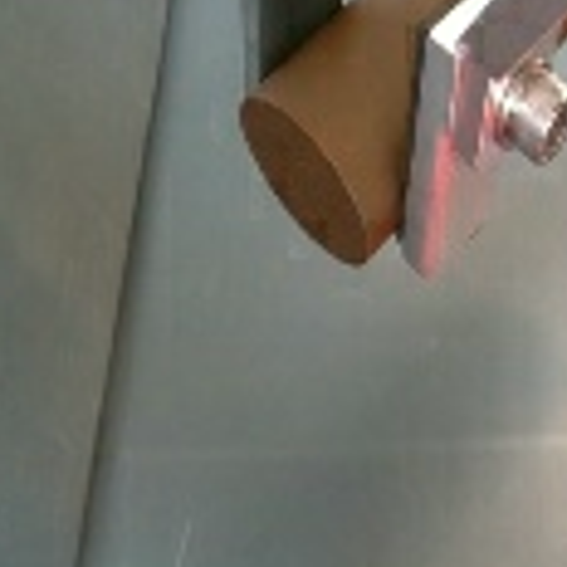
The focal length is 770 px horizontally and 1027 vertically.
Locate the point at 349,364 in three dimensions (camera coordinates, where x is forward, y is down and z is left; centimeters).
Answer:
(24.1, 1.9, -2.1)

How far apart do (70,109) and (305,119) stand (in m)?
0.140

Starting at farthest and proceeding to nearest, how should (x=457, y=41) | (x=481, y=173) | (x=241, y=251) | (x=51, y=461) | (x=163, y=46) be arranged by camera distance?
(x=163, y=46), (x=241, y=251), (x=51, y=461), (x=481, y=173), (x=457, y=41)

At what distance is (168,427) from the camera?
23.4 centimetres

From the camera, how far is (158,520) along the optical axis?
220 mm

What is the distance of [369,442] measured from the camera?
22.7 centimetres

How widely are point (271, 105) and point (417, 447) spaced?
0.108 meters

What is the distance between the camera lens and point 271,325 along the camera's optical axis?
250mm

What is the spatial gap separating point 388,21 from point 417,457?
106 millimetres

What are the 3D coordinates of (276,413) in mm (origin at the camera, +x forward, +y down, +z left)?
(234, 30, 2)

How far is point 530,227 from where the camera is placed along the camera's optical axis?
0.262 m

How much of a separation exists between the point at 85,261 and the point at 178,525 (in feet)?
0.230

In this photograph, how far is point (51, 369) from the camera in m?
0.222

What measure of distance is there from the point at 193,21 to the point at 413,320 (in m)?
0.146

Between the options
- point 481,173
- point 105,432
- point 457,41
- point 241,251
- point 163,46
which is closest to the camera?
point 457,41

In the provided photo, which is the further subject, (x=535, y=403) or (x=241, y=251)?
(x=241, y=251)

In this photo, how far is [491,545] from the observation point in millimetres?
209

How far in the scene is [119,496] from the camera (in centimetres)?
22.5

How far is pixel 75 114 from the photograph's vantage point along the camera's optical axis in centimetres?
26.1

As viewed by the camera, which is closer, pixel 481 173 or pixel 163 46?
pixel 481 173

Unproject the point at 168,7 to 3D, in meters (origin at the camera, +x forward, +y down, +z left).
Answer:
(0.332, -0.089, 0.049)

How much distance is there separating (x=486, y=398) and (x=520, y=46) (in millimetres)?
131
